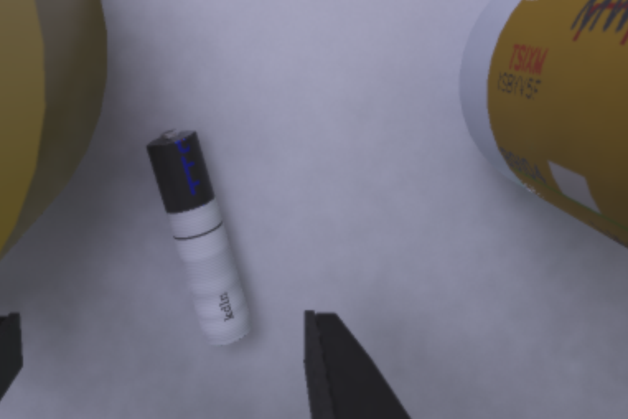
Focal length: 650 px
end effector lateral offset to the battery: 0.004 m right.
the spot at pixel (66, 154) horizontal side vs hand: Left.
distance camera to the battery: 0.129 m.
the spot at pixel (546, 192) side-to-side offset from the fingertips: 0.067 m right.
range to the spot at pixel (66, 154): 0.109 m.
